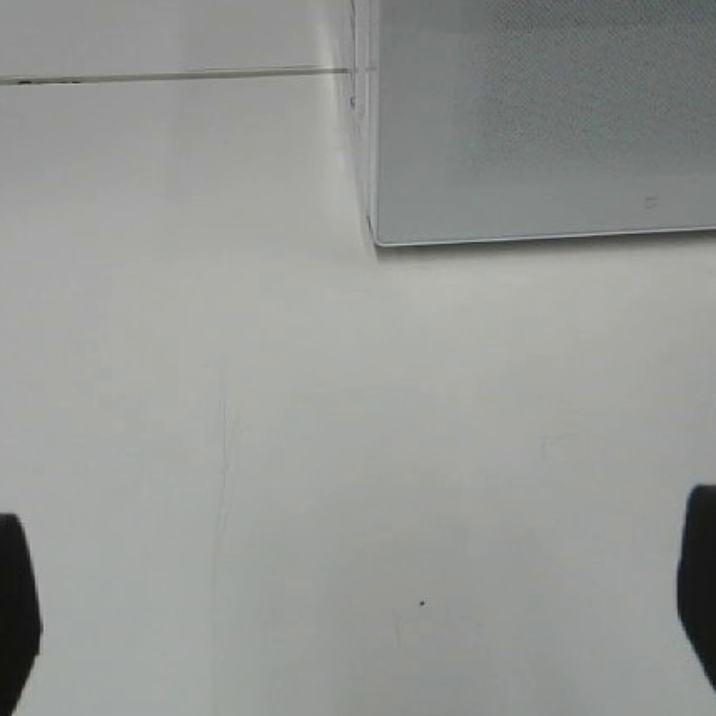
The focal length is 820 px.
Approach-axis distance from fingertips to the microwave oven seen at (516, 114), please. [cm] 38.0
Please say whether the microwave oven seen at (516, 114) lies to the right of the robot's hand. yes
